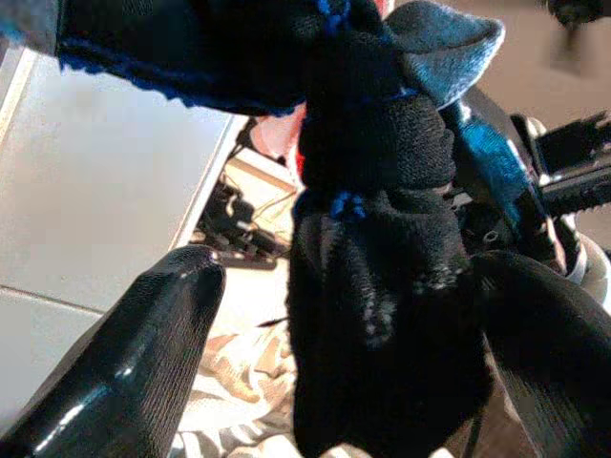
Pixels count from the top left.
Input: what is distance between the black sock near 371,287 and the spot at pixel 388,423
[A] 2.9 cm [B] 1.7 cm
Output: A
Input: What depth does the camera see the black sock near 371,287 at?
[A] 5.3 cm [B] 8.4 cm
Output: B
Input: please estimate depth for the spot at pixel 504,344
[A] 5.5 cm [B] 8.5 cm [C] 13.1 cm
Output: B
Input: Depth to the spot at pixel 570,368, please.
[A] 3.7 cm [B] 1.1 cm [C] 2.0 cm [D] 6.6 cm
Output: D
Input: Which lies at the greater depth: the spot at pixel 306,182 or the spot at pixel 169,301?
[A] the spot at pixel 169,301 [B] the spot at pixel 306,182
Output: B
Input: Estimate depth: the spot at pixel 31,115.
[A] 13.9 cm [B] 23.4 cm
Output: B
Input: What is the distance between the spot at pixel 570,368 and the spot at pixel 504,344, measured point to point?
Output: 1.9 cm.
